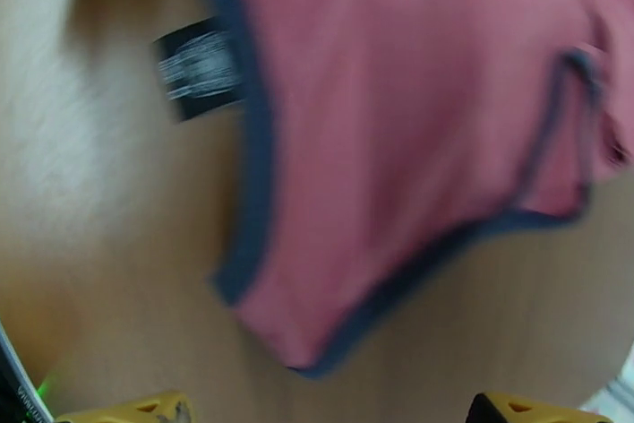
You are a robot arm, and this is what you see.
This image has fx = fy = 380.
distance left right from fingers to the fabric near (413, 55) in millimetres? Right by 31 mm
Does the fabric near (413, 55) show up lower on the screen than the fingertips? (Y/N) N
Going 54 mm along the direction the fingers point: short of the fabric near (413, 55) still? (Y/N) Y
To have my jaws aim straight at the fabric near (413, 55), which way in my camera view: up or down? Up
